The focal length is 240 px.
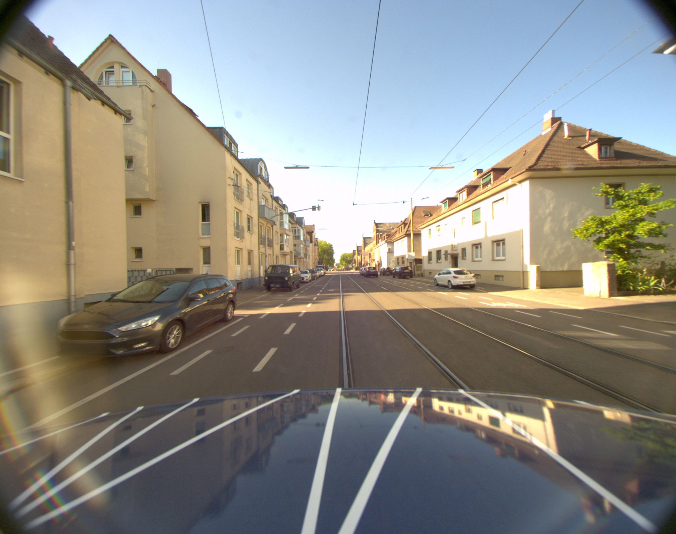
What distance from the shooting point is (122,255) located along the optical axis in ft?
27.2

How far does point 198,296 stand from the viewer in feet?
21.0

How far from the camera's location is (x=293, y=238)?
119 feet

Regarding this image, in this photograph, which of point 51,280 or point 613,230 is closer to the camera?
point 51,280

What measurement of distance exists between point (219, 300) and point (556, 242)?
18.0m

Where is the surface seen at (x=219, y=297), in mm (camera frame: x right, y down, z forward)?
(-3454, 797, 6859)

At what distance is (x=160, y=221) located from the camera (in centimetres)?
1464

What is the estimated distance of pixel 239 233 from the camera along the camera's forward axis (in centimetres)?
1642

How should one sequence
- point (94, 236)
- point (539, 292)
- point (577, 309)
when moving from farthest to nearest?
point (539, 292) → point (577, 309) → point (94, 236)

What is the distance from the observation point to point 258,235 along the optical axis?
797 inches

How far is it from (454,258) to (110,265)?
82.1 feet

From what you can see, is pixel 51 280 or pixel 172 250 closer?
pixel 51 280

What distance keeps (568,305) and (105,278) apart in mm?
17519

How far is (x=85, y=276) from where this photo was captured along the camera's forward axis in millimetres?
7084

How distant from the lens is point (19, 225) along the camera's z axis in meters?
5.18

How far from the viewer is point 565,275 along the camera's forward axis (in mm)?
14105

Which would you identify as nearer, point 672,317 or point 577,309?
point 672,317

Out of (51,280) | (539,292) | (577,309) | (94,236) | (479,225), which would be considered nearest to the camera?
(51,280)

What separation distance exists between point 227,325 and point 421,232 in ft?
123

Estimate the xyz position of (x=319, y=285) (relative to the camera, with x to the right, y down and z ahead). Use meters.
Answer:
(-1.80, 1.49, 21.69)

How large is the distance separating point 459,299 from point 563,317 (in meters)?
4.46

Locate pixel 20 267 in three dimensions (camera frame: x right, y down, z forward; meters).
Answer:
(-6.98, -0.05, 5.21)

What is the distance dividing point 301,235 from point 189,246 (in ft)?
86.4
